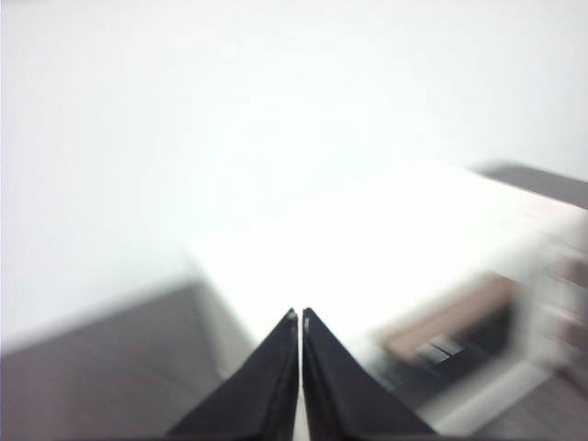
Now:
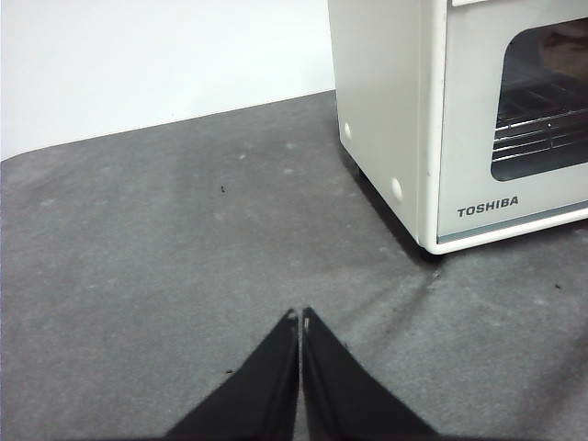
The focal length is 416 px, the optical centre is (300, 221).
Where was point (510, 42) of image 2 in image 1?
hidden
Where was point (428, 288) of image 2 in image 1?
out of view
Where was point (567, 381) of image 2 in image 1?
out of view
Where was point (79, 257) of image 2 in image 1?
out of view
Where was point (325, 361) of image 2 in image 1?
on the gripper
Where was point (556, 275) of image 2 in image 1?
out of view
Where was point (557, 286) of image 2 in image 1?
out of view
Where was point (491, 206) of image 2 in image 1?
out of view
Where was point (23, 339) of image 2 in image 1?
out of view
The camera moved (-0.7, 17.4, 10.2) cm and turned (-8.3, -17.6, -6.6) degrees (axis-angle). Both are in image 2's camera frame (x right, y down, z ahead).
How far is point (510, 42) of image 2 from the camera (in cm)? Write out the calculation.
Match in image 1: hidden, so can't triangulate
Depth ≈ 21.2 cm
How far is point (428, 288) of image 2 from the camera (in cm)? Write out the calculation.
Match in image 1: out of view, so can't triangulate
Depth ≈ 28.8 cm
